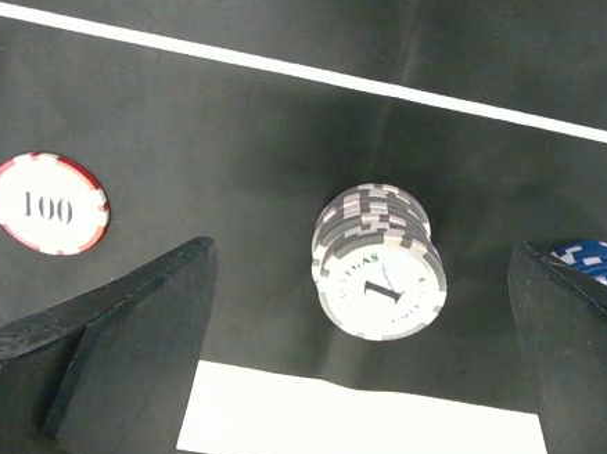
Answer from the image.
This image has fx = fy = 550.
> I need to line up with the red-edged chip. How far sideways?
112 millimeters to the left
